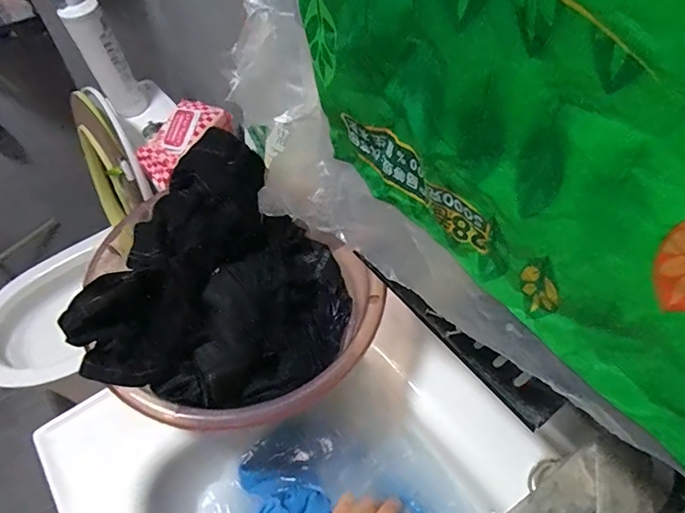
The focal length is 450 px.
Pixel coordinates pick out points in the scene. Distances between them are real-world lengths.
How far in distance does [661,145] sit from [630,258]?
47 millimetres

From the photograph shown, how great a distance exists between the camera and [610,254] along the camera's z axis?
17.3 centimetres

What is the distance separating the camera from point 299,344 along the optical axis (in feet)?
1.76

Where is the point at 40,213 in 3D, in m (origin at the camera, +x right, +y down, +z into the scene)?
(-0.982, -0.140, 1.455)

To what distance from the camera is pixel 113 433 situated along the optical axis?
529 millimetres

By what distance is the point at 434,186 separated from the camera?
0.25 m

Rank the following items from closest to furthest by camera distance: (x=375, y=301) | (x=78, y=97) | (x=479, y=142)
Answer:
(x=479, y=142), (x=375, y=301), (x=78, y=97)

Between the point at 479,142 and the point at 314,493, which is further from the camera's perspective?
the point at 314,493

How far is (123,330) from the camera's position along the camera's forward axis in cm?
43.8

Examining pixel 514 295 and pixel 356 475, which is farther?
pixel 356 475

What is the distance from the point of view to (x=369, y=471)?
558 mm

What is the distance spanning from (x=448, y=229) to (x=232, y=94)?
196 mm

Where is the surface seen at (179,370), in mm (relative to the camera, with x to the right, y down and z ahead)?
(-165, 116, 454)

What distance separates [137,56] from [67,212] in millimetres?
689

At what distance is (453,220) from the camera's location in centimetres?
26.0

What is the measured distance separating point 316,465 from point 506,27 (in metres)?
0.54

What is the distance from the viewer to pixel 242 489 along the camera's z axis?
1.830 feet

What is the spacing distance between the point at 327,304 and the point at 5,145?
48.90 inches

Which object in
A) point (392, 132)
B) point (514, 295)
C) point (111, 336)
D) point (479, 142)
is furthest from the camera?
point (111, 336)

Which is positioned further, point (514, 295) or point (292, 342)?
point (292, 342)

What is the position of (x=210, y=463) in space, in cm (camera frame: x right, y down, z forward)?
(-16.6, 26.1, 56.4)

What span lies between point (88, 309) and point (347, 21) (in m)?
0.36

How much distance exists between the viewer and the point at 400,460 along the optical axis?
0.56 m
